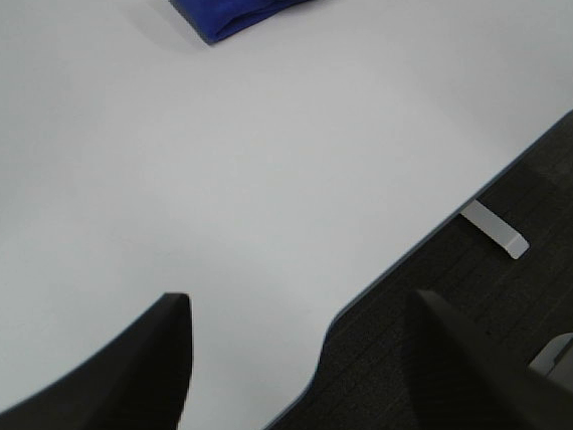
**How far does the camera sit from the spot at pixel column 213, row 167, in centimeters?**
about 43.7 cm

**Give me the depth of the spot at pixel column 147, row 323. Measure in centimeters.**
about 10.0 cm

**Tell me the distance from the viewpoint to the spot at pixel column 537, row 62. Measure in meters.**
about 0.494 m

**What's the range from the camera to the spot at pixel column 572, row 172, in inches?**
about 45.2 in

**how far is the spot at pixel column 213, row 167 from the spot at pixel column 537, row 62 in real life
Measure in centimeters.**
about 34.0 cm

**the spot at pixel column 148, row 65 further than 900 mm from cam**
no

